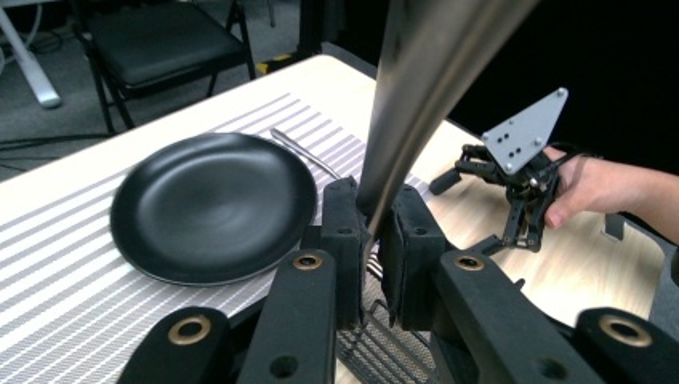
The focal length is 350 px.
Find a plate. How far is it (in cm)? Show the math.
Pixel: (213, 207)
Edge pixels: (111, 209), (314, 209)
Size in pixels = 314 - 111 = 203 px
Physical size ≈ 20.4 cm
Distance from the camera = focal length · physical size / size in pixels = 350 · 20.4 / 203 = 35.2 cm
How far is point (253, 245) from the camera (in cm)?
35.6
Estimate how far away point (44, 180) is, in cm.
39.3
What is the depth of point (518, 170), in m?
0.320
